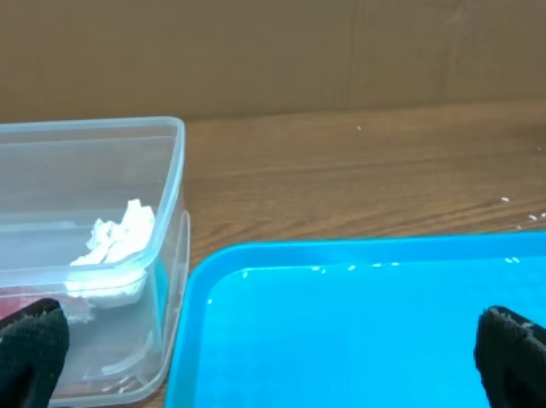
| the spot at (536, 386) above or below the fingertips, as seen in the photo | below |
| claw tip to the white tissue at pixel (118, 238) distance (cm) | 24.1 |
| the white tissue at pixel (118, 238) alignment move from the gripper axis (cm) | 11.1 left, then 10.7 down |
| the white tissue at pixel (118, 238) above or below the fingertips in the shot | above |
